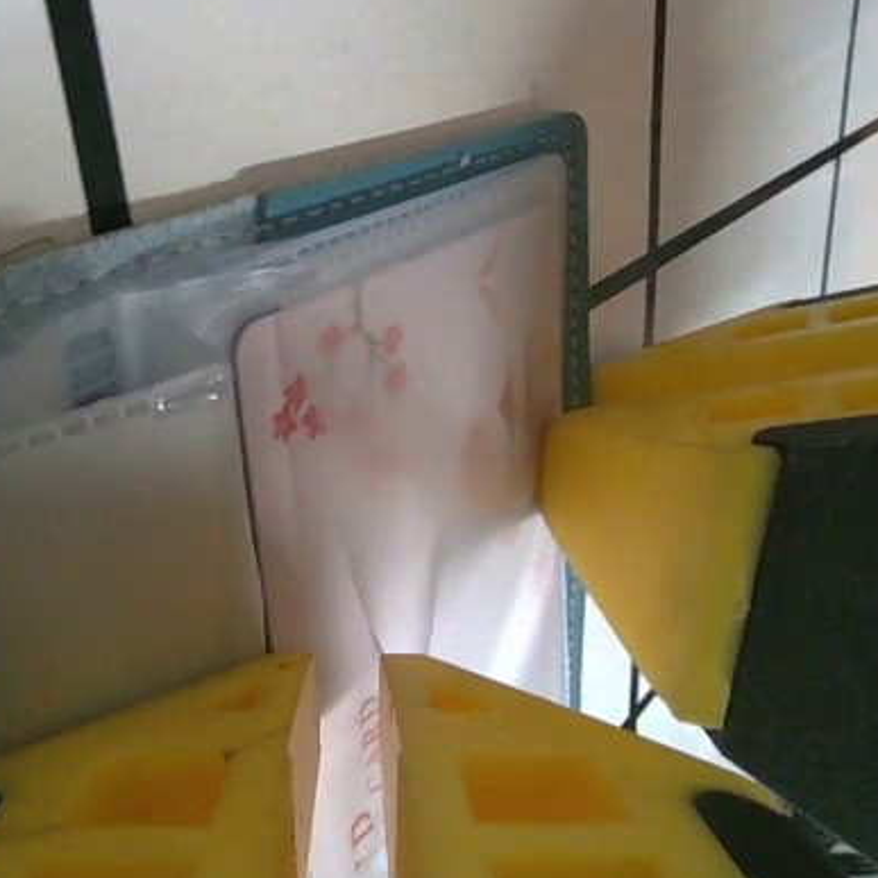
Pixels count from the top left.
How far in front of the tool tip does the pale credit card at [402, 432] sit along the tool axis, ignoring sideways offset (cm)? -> 1.8
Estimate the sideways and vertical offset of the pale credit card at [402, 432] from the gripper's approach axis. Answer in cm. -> right 0.7, up 2.2
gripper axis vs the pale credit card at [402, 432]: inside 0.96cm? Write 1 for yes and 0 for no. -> 0
